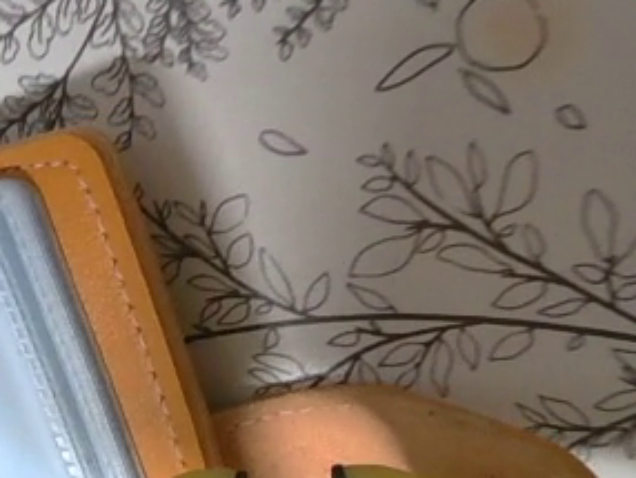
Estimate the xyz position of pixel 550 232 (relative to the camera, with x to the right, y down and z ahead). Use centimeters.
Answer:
(2.6, -0.1, 9.7)

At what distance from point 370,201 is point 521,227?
0.056 ft

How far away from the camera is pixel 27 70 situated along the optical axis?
0.350 ft

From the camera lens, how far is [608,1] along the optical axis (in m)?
0.087

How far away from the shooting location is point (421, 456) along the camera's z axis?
102 mm

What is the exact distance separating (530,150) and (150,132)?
45 millimetres

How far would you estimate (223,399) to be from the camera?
116 mm

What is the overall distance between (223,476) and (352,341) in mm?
27

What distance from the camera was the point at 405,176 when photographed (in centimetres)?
9.9

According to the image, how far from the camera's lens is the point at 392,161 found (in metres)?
0.099

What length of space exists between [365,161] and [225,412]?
0.040 meters

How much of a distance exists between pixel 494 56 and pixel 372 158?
0.018 metres

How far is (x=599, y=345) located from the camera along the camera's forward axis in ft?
0.329

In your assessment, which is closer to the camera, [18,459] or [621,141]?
[621,141]

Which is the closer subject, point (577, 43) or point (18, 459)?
point (577, 43)

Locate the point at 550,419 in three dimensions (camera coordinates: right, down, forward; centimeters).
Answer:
(2.7, 2.1, 10.5)

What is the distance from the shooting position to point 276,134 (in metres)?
0.101

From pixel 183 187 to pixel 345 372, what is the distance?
0.031 meters

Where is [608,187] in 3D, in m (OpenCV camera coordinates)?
(0.031, -0.006, 0.094)

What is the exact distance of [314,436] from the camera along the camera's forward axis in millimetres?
111
